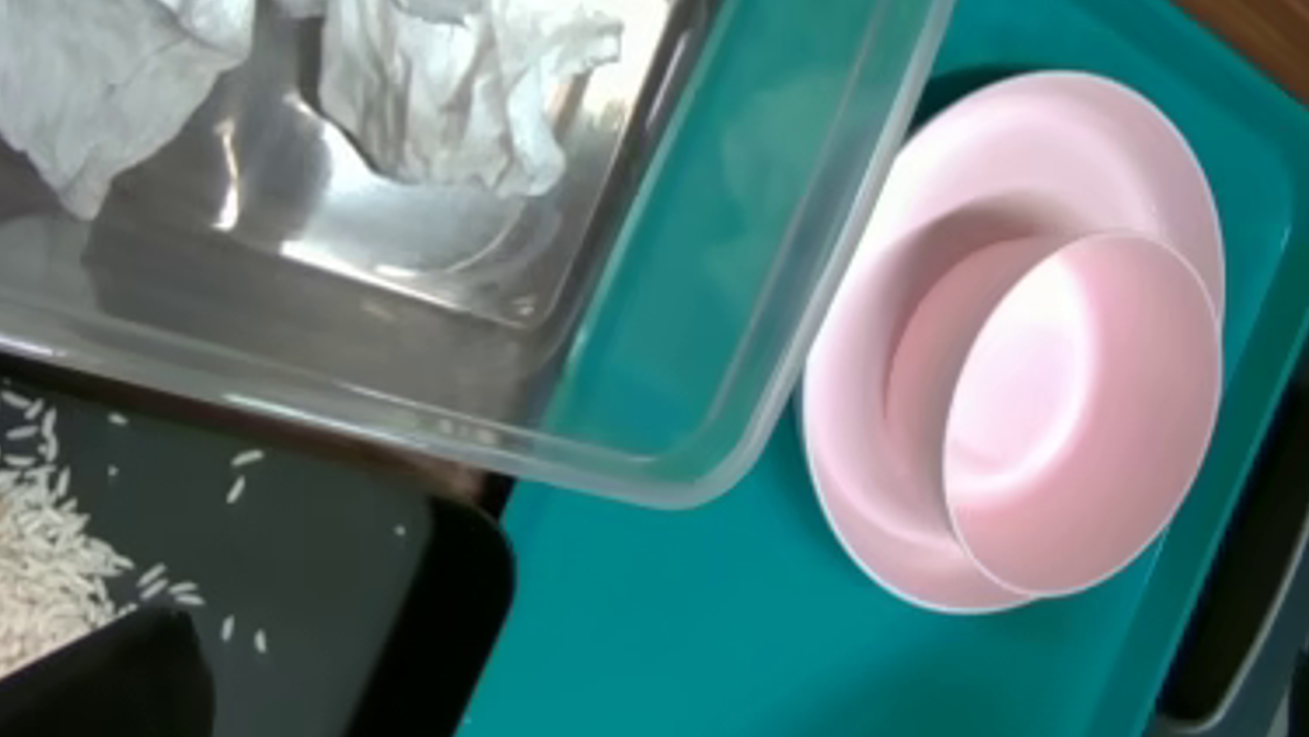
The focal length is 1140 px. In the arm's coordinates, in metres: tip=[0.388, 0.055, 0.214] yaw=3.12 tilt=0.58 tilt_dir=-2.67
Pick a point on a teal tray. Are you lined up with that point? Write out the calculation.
Teal tray: at (745, 731)
Spot straight below the gripper: (313, 252)
Gap right in the image: about 0.125 m
Gap up in the image: about -0.172 m
Image right, in the arm's axes = (cos(yaw), sin(yaw)) = (cos(3.12), sin(3.12)) = (-1.000, 0.022)
Image up, in the arm's axes = (-sin(yaw), cos(yaw)) = (-0.022, -1.000)
Move = gap right * image right + gap up * image up = 0.125 * (-1.000, 0.022) + (-0.172) * (-0.022, -1.000) = (-0.121, 0.175) m
Goal = tip + move = (0.388, 0.055) + (-0.121, 0.175) = (0.267, 0.230) m
Length of the move = sqrt((-0.121)^2 + 0.175^2) = 0.213 m
Lined up (within 0.02 m)? 0.213 >= 0.02, so no
